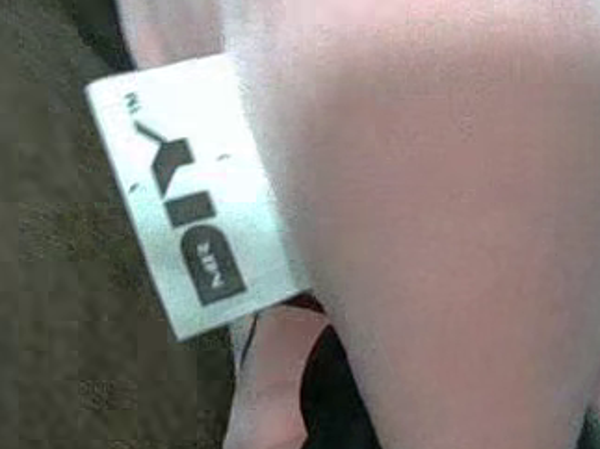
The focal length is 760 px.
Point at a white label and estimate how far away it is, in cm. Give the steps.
Pixel: (179, 141)
Endpoints: (155, 68), (243, 317)
Span in the image = √((243 − 155)² + (317 − 68)²) = 264 px
Actual span ≈ 2.7 cm
Depth = focal length × actual span ÷ span in the image = 760 × 2.7 ÷ 264 = 7.8 cm
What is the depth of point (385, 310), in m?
0.06
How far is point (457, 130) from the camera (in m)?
0.06
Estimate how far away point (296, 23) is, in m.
0.07
